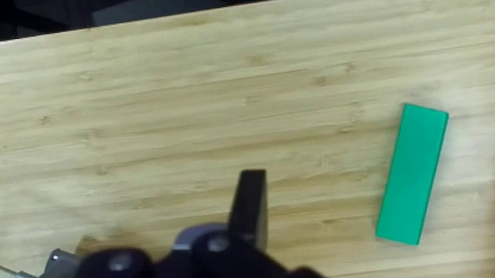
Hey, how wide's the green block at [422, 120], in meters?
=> 0.030 m
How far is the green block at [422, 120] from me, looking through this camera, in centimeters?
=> 36.1 cm
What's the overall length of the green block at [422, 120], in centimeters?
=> 9.1 cm
